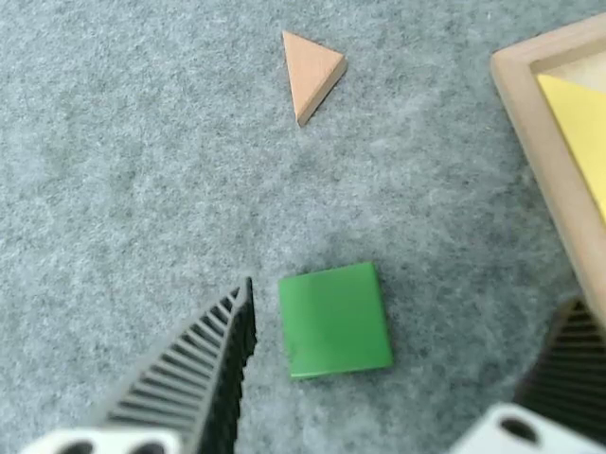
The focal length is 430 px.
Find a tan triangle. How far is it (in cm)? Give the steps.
Pixel: (312, 68)
Opposite edges: (288, 79), (345, 70)
Size in the image = sqrt((345 - 288)**2 + (79 - 70)**2) = 58 px
Actual size ~ 2.4 cm
Distance from the camera = focal length * actual size / size in the image = 430 * 2.4 / 58 = 17.8 cm
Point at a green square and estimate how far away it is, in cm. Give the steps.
Pixel: (334, 319)
Opposite edges: (282, 331), (385, 312)
Size in the image = sqrt((385 - 282)**2 + (331 - 312)**2) = 105 px
Actual size ~ 3.6 cm
Distance from the camera = focal length * actual size / size in the image = 430 * 3.6 / 105 = 14.7 cm
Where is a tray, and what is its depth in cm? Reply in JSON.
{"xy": [536, 132], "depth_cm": 14.0}
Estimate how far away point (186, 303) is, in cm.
17.2
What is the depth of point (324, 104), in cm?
17.8
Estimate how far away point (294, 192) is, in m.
0.172
